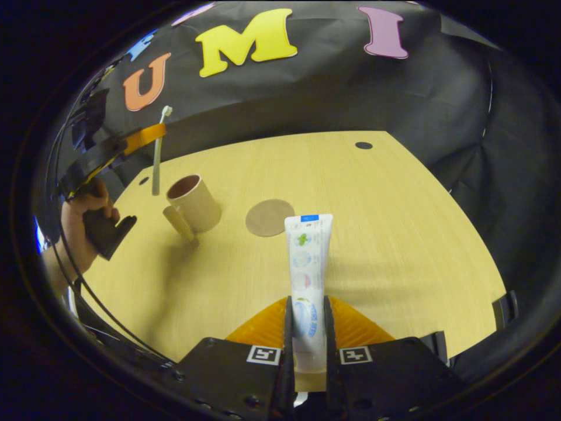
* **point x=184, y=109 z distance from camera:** 0.536 meters
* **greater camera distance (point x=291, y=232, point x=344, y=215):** point x=344, y=215
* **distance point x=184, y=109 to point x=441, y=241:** 0.869 meters
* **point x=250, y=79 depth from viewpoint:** 0.476 meters
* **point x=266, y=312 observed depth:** 0.112 meters
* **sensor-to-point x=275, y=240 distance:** 0.310 meters
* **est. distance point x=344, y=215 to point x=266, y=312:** 0.254 meters
